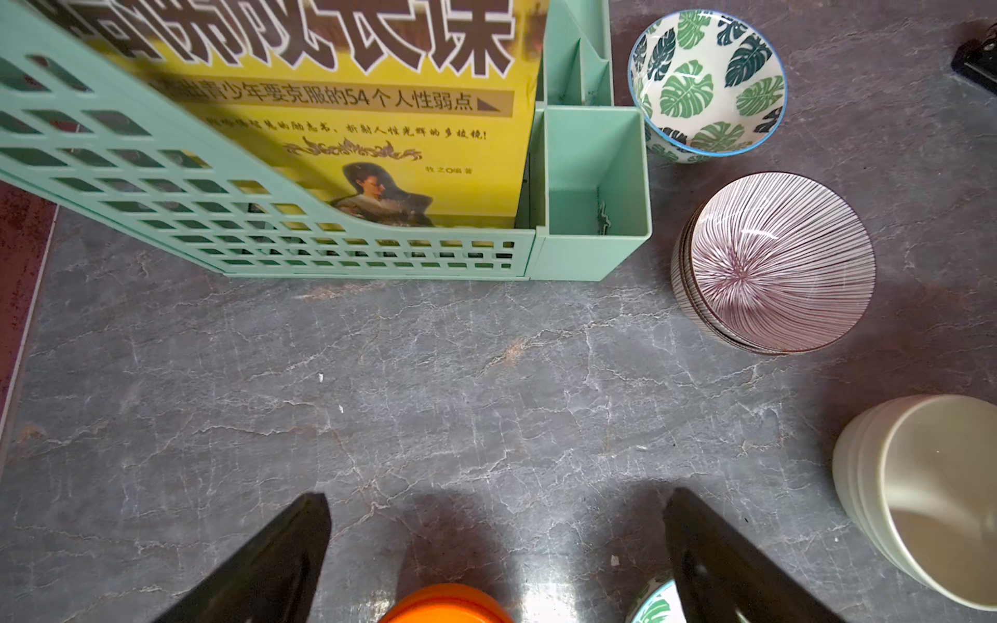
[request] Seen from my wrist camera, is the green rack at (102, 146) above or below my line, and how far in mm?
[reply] 80 up
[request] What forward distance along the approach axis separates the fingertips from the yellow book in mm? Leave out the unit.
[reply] 91
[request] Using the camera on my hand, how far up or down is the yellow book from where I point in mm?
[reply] 95 up
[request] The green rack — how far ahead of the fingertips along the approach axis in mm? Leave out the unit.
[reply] 88
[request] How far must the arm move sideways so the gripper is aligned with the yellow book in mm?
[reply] 44 to the left
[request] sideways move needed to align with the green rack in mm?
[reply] 156 to the left
